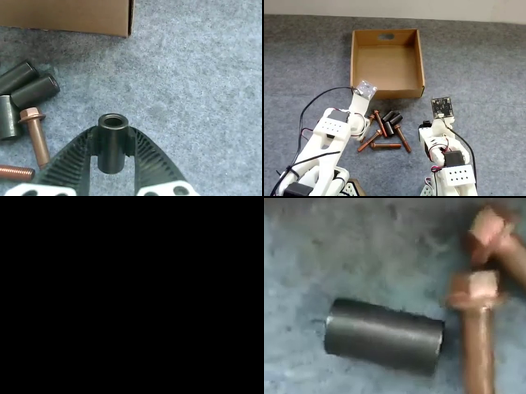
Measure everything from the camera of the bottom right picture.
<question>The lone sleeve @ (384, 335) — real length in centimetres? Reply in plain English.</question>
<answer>Around 3.3 centimeters long.</answer>
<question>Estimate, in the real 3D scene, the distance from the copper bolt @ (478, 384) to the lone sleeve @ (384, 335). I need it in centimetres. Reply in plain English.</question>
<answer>Estimated: 3.1 centimeters.</answer>
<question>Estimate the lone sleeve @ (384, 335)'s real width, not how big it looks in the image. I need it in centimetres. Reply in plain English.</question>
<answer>I'd estimate 1.6 centimeters.</answer>
